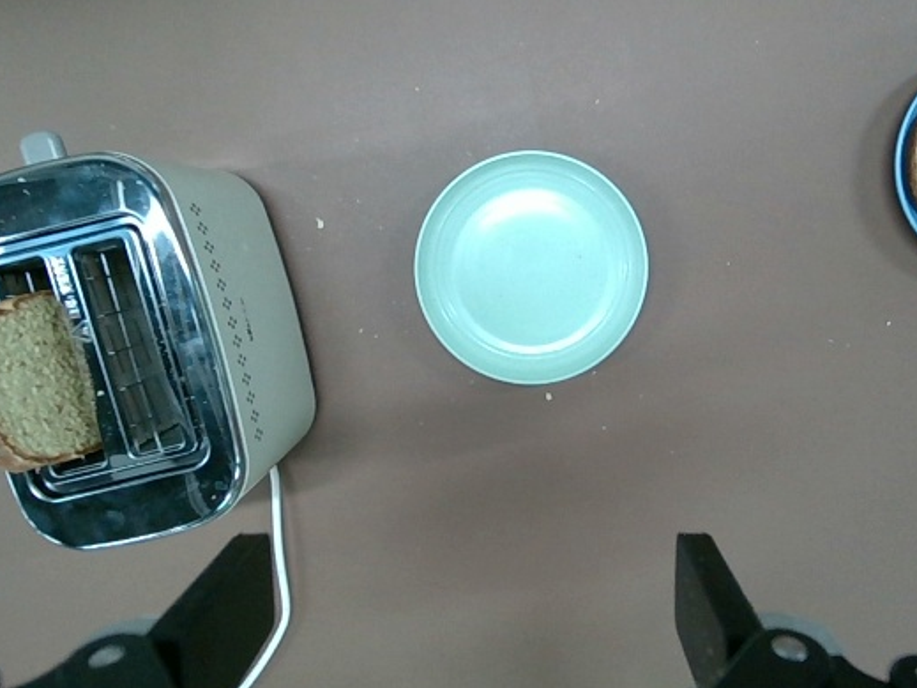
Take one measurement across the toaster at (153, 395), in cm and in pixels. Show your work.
Real size: about 24.5 cm
Opposite edges: (74, 156), (197, 525)
Size in pixels = sqrt((197 - 74)^2 + (525 - 156)^2) = 389 px
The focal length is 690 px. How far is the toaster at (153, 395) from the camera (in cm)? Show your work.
Depth = focal length * real size / size in pixels = 690 * 24.5 / 389 = 43.5 cm
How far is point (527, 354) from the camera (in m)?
0.60
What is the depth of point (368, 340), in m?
0.61
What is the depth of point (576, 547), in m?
0.63
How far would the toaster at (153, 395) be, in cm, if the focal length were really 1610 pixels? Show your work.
Depth = focal length * real size / size in pixels = 1610 * 24.5 / 389 = 101.4 cm
